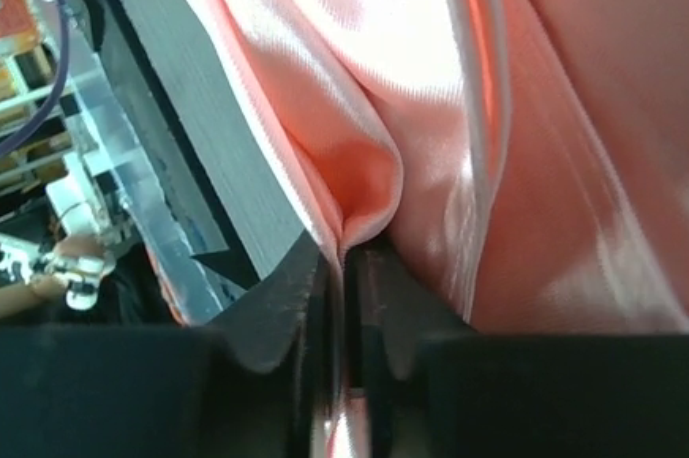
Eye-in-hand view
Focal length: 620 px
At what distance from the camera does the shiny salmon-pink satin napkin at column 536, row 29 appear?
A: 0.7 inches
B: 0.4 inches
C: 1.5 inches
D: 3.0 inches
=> D
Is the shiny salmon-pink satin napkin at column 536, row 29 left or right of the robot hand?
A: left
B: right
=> B
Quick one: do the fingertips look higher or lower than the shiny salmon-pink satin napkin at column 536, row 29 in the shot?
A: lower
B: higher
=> A
